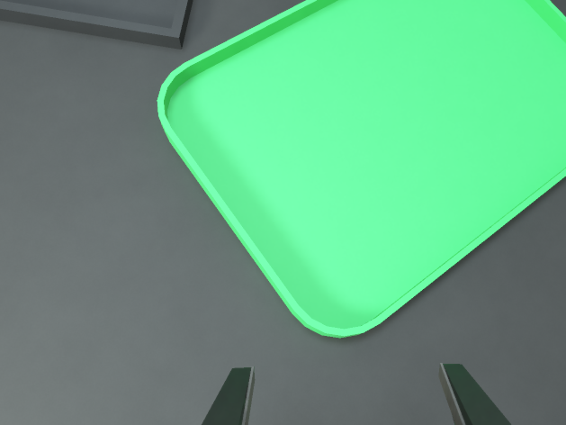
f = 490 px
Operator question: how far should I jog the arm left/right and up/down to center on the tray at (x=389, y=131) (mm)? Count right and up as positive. 43, 26
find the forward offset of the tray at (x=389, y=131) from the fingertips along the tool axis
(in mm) 212
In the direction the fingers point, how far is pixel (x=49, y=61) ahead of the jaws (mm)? 222
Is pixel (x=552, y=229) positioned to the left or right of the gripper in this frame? right
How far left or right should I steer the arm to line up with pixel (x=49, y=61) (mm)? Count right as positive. -184
